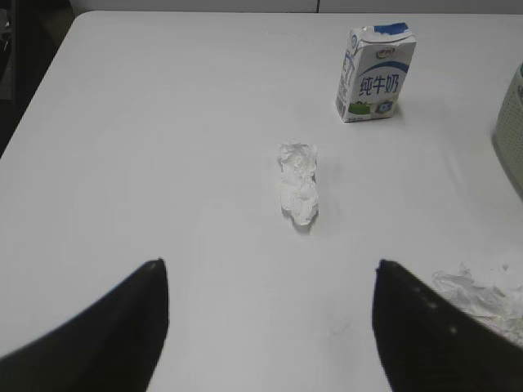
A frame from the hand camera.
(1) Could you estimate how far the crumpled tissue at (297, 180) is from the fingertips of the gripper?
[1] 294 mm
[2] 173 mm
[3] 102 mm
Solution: [1] 294 mm
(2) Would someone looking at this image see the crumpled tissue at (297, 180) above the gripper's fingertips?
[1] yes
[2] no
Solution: [1] yes
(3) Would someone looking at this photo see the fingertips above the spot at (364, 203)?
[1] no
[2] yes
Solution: [1] no
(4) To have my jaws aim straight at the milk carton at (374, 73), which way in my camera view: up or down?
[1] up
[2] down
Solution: [1] up
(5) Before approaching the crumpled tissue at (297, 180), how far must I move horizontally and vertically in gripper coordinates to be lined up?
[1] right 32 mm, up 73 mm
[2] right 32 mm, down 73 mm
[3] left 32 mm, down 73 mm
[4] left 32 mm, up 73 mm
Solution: [2] right 32 mm, down 73 mm
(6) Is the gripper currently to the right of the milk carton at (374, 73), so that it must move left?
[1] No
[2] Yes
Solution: [1] No
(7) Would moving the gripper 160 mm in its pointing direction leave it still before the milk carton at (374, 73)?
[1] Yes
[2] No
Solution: [1] Yes
